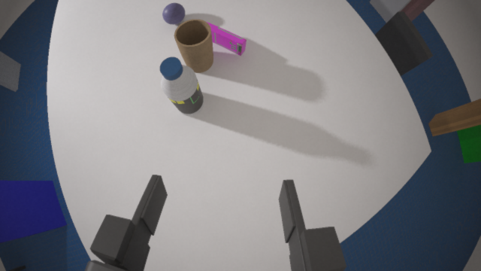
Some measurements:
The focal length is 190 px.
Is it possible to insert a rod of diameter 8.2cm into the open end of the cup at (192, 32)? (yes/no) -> No.
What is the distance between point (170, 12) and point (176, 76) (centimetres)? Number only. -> 24.9
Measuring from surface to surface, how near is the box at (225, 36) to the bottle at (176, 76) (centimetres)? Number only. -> 11.9
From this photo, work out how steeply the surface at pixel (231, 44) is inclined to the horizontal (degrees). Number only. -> 89
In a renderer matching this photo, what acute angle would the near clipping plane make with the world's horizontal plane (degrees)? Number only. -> 10
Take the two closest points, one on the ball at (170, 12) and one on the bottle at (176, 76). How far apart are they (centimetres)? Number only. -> 17.8
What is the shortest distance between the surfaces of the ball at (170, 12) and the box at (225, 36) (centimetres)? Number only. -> 7.1
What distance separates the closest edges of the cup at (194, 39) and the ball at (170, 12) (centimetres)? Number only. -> 8.8
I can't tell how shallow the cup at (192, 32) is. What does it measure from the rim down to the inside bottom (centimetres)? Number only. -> 9.4
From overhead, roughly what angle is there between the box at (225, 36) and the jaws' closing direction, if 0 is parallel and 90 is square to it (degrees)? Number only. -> 29
